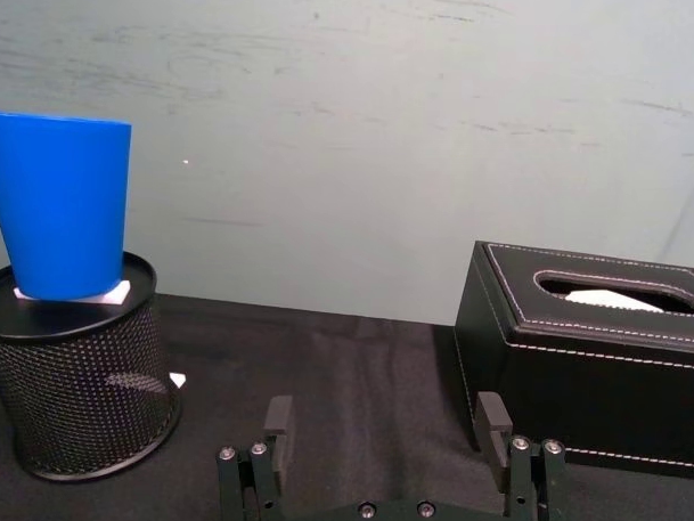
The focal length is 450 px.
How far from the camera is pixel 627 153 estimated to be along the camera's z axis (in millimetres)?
620

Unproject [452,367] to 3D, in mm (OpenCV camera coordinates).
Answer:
(84, 85, 355)

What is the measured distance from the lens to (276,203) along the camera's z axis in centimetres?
67.6

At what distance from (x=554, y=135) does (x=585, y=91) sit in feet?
0.210

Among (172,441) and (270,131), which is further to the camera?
(270,131)

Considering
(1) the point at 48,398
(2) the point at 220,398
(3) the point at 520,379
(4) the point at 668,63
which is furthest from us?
(4) the point at 668,63

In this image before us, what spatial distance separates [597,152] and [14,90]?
81.4 centimetres

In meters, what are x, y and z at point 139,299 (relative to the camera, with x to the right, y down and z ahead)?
(-0.104, 0.019, 0.225)

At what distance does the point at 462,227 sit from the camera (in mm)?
681

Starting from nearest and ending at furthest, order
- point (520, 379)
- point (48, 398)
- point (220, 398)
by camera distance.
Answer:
1. point (48, 398)
2. point (520, 379)
3. point (220, 398)

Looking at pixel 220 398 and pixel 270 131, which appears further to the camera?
pixel 270 131

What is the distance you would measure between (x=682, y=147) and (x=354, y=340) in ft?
1.841

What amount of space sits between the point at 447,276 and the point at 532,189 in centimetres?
18.3

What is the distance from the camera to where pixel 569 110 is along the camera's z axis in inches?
23.59

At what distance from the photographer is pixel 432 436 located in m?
0.290

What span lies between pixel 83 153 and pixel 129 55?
0.497 m

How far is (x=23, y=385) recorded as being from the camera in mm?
206

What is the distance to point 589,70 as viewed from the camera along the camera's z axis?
0.576 m

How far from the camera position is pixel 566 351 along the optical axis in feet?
0.799

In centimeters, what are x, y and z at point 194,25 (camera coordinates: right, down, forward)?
(-19.6, -30.1, 57.5)

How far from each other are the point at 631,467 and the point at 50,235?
35.0cm

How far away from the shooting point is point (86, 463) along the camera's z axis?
0.767 feet

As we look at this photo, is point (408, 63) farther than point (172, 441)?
Yes
